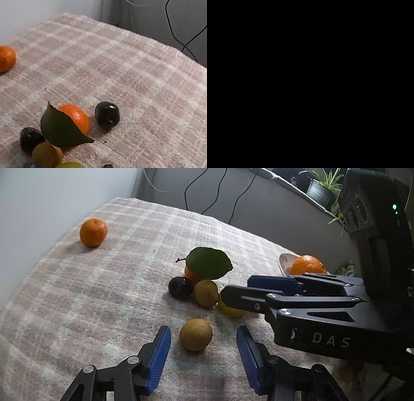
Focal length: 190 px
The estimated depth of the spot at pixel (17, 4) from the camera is 31.1 centimetres.
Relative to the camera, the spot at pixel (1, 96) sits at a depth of 19.9 centimetres.
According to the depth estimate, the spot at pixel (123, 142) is 16.4 centimetres from the camera.
